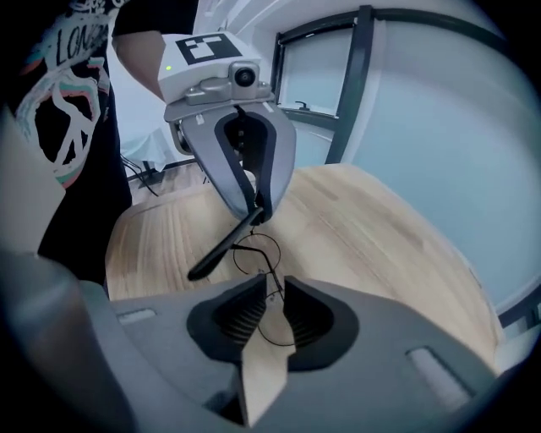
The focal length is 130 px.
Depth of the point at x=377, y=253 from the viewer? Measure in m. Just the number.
0.168
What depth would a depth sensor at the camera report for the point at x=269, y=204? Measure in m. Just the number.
0.100
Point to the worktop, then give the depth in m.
x=380, y=246, 0.179 m
